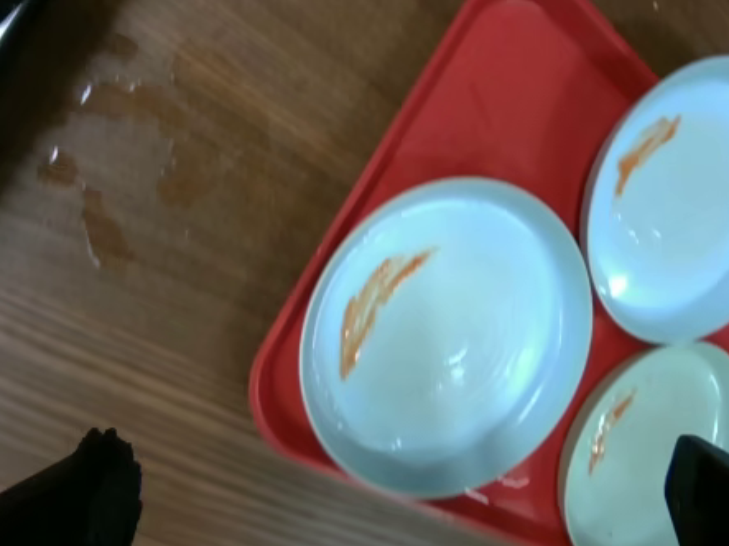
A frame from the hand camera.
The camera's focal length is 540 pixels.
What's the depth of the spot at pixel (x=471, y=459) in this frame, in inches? ~13.0 inches.
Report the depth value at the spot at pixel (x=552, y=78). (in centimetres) ~31.1 centimetres.
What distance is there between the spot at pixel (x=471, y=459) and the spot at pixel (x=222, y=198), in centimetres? ~21.5 centimetres.
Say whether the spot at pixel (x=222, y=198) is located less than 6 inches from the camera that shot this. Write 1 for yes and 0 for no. 0
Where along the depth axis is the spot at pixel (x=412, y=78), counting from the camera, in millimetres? ~285 millimetres.
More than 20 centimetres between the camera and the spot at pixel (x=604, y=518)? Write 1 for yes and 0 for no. 1
